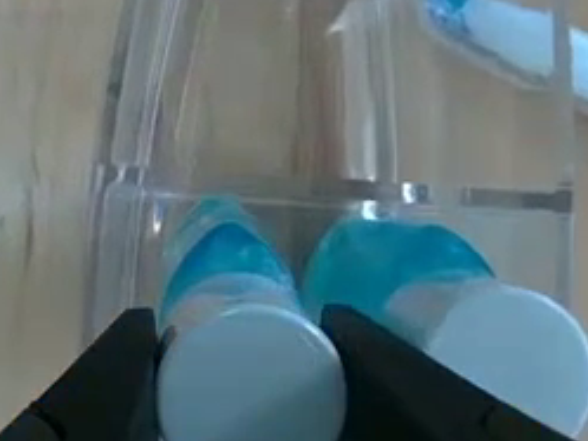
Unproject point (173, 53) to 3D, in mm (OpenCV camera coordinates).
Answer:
(-29, -40, 182)

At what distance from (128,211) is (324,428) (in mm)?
103

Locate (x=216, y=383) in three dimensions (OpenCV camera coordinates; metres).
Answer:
(-0.009, 0.019, 0.087)

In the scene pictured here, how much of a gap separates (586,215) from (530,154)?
21 millimetres

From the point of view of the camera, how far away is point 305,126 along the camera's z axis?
0.19 meters

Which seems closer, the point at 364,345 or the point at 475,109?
the point at 364,345

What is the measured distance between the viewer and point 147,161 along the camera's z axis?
18.2cm

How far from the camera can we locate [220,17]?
0.18 m

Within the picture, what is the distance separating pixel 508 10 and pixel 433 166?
4.1 cm

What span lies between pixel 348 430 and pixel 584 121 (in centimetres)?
13.3

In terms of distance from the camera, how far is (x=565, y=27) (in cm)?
19.5

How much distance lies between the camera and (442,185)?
192 millimetres

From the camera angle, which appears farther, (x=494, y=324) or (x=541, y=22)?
(x=541, y=22)

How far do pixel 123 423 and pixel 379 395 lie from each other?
1.09 inches

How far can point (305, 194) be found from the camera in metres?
0.19

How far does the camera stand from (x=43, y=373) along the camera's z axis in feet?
0.59

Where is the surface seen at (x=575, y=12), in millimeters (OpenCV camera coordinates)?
(66, -50, 196)

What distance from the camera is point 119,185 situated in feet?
0.59

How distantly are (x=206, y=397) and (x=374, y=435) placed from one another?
0.02 m

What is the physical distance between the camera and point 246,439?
0.09m

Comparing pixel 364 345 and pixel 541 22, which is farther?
pixel 541 22
